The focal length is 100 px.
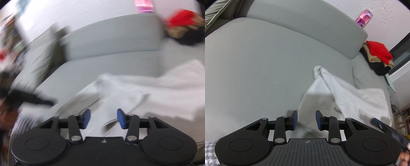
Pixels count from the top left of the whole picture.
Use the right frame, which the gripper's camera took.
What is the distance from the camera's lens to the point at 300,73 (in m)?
0.299

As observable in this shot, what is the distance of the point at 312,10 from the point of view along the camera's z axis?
0.399m

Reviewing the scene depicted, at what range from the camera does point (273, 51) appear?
0.984ft

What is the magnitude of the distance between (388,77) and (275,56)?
111.4cm

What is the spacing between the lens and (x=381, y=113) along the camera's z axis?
0.355 meters

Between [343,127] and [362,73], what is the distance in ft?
1.680

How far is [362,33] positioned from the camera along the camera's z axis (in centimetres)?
47.8

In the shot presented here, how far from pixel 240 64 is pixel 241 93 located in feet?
0.328

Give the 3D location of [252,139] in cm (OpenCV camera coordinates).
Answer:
(-4.2, 3.7, 5.6)

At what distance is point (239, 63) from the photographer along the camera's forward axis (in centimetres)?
21.7

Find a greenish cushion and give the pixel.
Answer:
[215,14]

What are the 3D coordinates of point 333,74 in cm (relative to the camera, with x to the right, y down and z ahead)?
(10.6, -6.5, 38.9)

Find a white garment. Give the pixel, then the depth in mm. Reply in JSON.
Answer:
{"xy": [346, 97], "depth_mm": 339}

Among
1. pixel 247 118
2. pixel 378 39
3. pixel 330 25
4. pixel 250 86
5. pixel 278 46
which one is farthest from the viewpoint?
pixel 378 39

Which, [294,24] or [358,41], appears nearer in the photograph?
[294,24]

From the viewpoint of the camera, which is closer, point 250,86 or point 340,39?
point 250,86

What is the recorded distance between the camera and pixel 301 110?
0.736ft

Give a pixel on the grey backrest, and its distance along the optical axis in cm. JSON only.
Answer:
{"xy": [307, 25], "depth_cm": 45.3}

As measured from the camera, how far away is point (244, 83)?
19.5cm

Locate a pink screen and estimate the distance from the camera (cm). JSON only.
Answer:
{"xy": [364, 18], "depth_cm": 44.1}

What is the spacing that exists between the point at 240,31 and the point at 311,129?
0.469 metres

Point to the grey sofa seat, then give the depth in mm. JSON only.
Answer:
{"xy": [256, 71], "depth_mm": 229}
